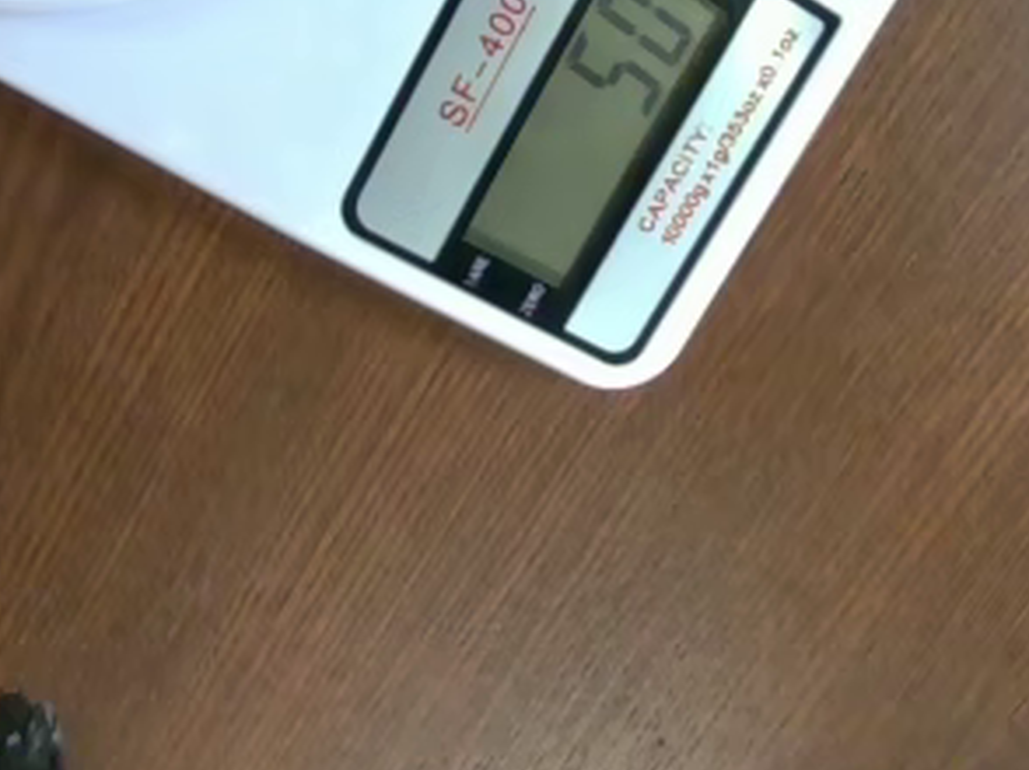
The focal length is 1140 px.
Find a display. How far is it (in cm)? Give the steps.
Pixel: (652, 29)
Opposite edges: (541, 91), (639, 151)
Span in the image = sqrt((639 - 541)^2 + (151 - 91)^2) = 115 px
Actual span ≈ 1.8 cm
Depth = focal length * actual span / span in the image = 1140 * 1.8 / 115 = 17.8 cm
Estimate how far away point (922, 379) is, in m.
0.22
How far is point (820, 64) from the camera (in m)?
0.18
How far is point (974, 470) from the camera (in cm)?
22.4
